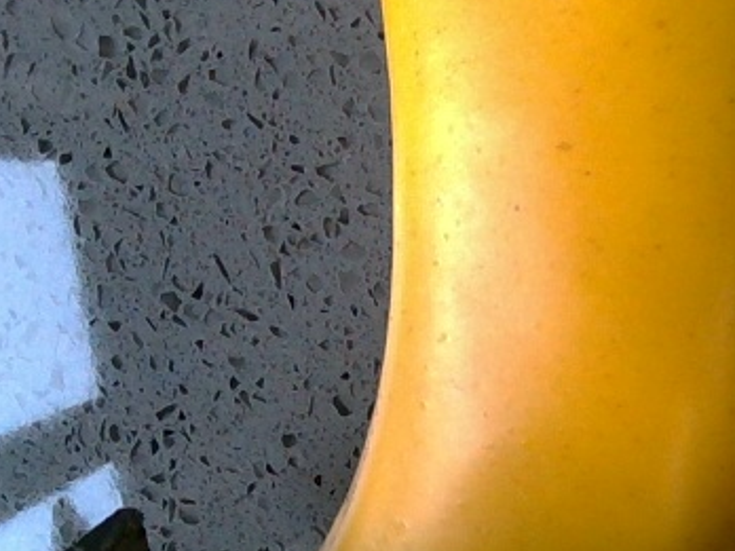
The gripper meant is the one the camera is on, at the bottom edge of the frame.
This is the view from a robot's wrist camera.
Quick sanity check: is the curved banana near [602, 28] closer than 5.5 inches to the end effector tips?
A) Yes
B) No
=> A) Yes
